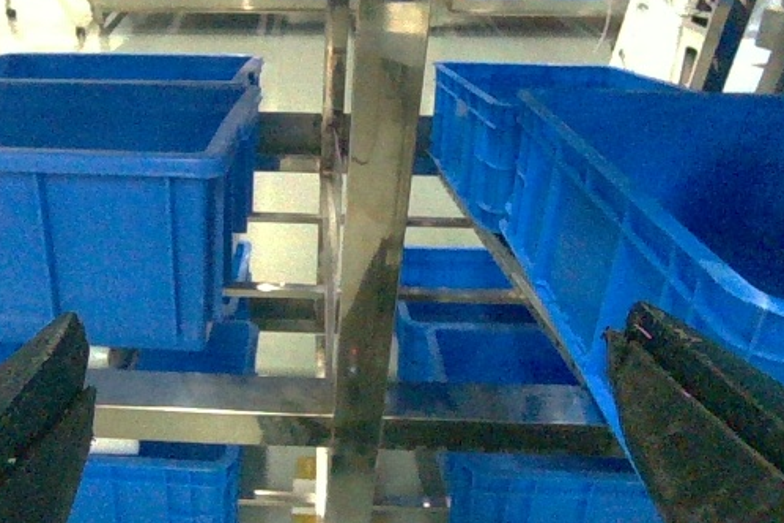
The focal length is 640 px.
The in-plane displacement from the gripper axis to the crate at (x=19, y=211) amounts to 223 mm left and 191 mm down.
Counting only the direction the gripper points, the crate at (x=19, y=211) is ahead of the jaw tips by 340 mm.
